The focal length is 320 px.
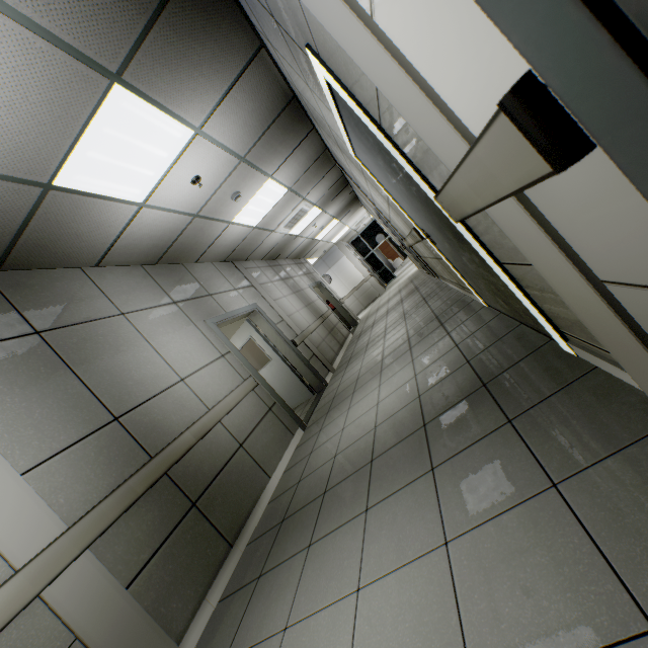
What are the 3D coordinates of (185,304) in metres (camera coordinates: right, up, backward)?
(-2.01, 0.29, -4.71)

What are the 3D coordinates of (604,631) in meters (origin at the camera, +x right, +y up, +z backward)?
(0.71, -0.78, -0.82)

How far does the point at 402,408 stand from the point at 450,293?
2974 mm

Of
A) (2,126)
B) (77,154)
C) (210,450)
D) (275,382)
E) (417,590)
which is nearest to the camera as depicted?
(417,590)

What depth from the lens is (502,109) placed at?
634mm

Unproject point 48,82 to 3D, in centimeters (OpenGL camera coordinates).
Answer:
(-171, 150, -201)

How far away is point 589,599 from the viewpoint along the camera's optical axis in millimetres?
889

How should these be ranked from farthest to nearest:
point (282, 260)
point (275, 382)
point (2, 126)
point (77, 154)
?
point (282, 260), point (275, 382), point (77, 154), point (2, 126)

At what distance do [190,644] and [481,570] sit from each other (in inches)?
84.1

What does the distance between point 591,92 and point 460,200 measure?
2.87 feet

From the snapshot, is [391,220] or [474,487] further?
[391,220]

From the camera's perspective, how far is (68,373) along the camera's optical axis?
9.04 feet

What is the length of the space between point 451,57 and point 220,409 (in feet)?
12.2

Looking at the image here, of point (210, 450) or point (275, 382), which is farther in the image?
point (275, 382)

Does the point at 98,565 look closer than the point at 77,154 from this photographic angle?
Yes

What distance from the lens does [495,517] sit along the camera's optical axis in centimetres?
131

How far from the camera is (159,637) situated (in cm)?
204

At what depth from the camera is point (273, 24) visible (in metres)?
2.08

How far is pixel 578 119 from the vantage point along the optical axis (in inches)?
21.0

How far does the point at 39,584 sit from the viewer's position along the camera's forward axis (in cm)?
179

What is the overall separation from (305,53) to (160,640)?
372 centimetres

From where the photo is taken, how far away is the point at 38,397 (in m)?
2.46

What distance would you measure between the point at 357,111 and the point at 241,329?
535 cm
